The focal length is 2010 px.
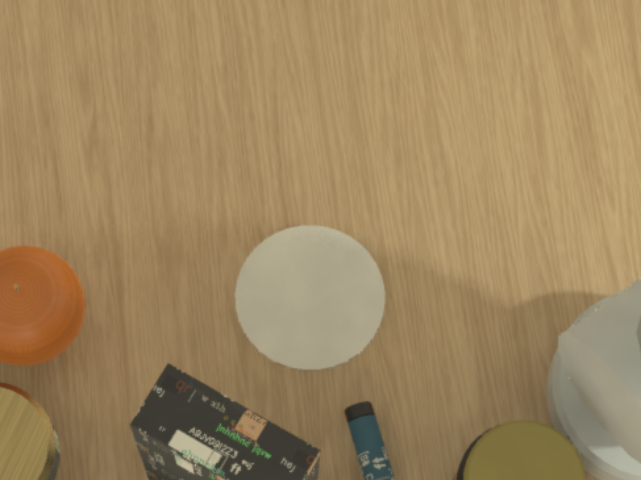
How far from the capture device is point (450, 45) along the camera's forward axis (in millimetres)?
1361

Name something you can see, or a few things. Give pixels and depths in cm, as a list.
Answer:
- coaster [309, 297]: 130.2 cm
- marker [374, 462]: 125.6 cm

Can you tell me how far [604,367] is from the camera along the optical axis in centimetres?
113.5

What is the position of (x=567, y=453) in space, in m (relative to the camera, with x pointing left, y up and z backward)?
(-0.144, -0.124, -1.171)

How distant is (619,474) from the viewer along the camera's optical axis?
4.075 ft

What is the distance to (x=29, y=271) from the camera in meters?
1.24

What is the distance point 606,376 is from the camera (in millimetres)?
1143

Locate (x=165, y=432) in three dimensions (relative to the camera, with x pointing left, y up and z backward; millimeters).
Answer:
(85, -105, -1093)

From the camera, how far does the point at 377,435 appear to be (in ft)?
4.14

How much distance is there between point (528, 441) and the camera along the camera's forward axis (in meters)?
1.17

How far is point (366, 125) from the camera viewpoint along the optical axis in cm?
134.3

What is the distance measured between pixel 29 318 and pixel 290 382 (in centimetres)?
17.5
